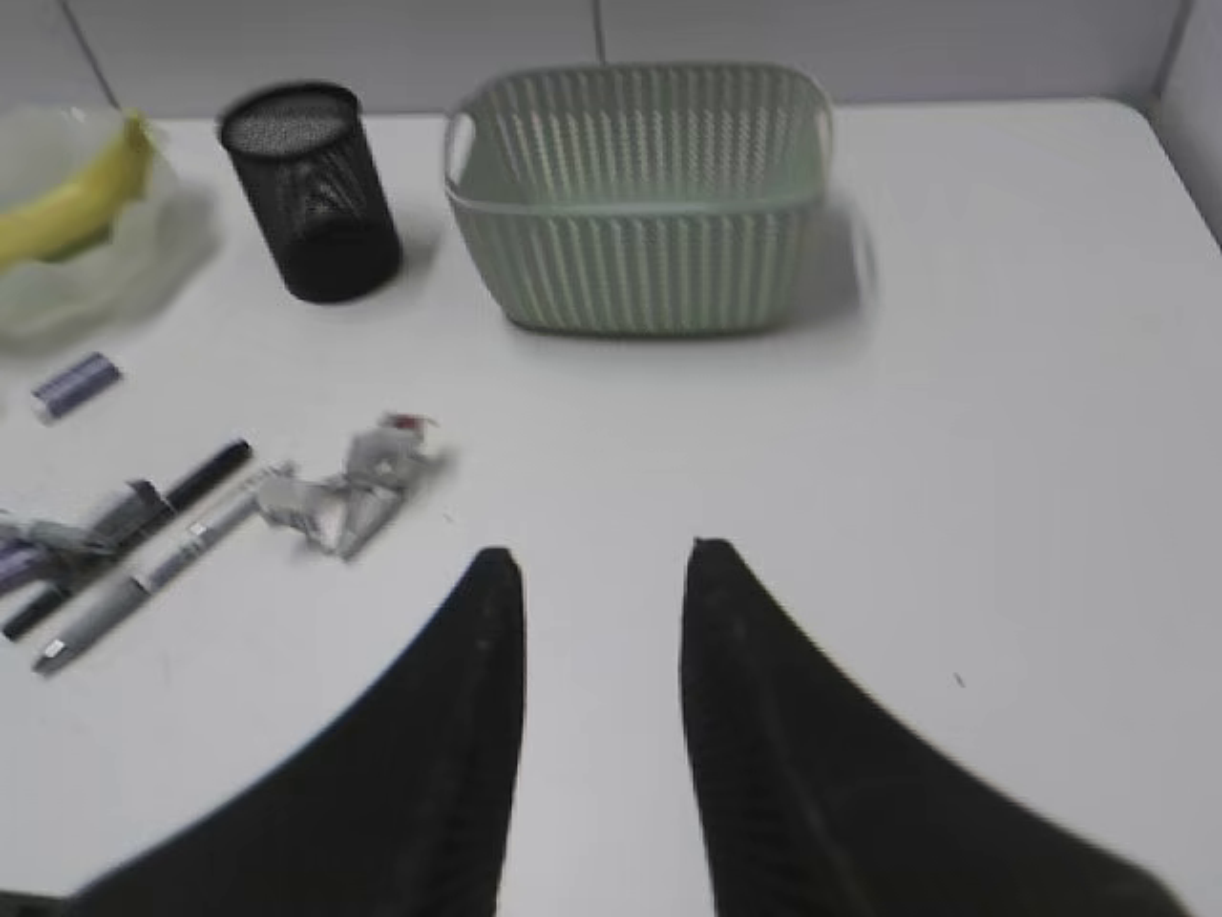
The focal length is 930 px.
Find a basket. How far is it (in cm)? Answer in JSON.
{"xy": [690, 190], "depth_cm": 60.7}
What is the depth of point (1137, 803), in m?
0.337
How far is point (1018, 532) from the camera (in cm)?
41.8
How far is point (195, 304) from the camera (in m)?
0.591
